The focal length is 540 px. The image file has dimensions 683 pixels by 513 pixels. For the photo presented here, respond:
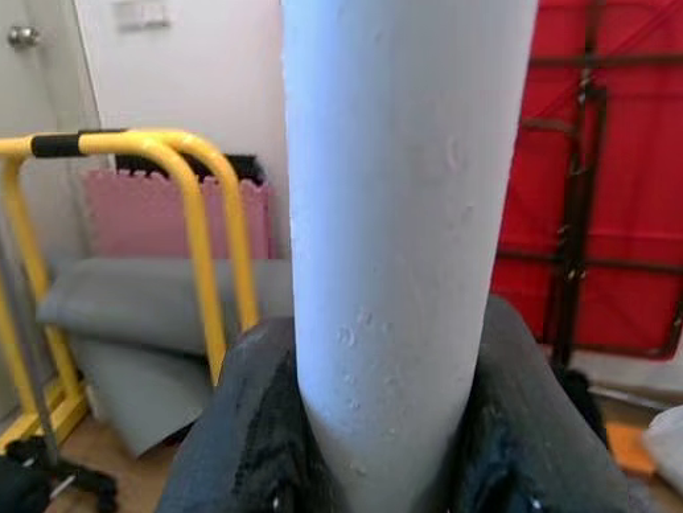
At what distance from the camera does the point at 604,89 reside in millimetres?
947

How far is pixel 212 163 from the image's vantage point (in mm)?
958

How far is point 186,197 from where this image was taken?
95.5 cm

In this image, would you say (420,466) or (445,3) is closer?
(445,3)

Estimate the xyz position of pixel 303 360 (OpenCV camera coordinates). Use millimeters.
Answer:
(-5, 13, 68)

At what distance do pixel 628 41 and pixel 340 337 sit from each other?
3.454ft

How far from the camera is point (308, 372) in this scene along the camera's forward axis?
0.07 metres

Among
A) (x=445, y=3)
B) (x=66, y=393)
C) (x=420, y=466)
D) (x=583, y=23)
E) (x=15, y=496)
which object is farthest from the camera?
(x=66, y=393)

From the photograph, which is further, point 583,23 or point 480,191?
point 583,23

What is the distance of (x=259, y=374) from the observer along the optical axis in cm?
7.1

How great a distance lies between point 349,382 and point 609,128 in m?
1.07

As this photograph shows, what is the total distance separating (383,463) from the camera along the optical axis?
68mm

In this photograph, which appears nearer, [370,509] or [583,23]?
[370,509]

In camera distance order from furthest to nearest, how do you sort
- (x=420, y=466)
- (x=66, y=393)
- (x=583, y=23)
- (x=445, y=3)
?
(x=66, y=393) > (x=583, y=23) > (x=420, y=466) > (x=445, y=3)

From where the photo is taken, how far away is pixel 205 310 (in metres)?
1.05

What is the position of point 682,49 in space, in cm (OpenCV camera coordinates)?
(56.4, -34.4, 90.7)

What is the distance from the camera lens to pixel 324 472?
0.236 ft

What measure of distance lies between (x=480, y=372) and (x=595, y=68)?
1031mm

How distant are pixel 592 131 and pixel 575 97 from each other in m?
0.07

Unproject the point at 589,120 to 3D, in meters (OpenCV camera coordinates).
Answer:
(0.443, -0.242, 0.972)

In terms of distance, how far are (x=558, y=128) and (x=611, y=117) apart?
8.9cm

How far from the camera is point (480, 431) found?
0.07m

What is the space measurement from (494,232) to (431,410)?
0.02 metres
